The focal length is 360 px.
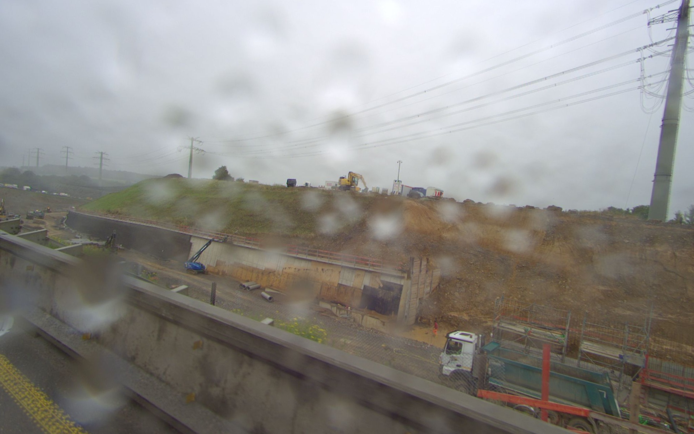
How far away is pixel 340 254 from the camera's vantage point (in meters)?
43.6

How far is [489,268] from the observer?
159ft

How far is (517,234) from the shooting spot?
5224 cm

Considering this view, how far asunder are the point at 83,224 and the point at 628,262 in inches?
2221

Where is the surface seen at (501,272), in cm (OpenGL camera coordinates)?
(2024, -587, -4709)

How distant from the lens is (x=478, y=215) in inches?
2267

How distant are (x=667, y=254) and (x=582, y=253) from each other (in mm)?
9333

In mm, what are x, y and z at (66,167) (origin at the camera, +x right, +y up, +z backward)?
(-9287, 1877, -11730)

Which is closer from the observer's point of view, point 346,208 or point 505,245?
point 505,245

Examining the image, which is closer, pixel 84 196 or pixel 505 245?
pixel 84 196

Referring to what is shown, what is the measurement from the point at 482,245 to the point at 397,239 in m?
14.4

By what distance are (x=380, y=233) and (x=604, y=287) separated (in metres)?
27.7

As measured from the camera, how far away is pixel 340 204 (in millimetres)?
61452

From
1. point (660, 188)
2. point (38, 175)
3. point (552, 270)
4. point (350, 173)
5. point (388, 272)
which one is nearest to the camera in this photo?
point (38, 175)

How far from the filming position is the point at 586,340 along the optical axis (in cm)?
2835

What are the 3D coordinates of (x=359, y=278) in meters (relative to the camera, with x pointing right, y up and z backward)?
(1.27, -5.85, -42.10)

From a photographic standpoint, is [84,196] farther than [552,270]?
No

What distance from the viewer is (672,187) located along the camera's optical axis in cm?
7933

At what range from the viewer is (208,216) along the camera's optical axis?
7523cm

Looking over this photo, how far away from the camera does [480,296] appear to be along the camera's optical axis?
44.9 meters

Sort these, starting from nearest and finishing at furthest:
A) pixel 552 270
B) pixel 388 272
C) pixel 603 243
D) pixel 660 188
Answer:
pixel 388 272, pixel 552 270, pixel 603 243, pixel 660 188

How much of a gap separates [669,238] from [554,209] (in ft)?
45.9

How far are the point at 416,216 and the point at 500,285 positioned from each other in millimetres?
14618
